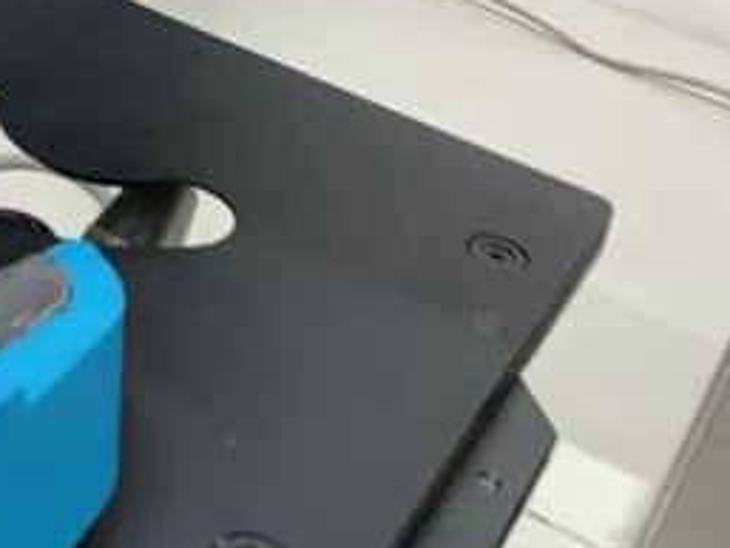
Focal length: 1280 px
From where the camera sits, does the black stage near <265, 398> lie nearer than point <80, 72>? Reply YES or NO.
YES

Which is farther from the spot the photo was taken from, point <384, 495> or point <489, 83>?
Point <489, 83>

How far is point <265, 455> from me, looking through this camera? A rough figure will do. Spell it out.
Eight inches

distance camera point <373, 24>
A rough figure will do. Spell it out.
Thirty-three inches

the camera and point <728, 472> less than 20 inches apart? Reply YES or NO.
YES

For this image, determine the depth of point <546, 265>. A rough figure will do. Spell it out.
Ten inches

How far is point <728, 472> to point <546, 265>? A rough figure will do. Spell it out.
Four inches

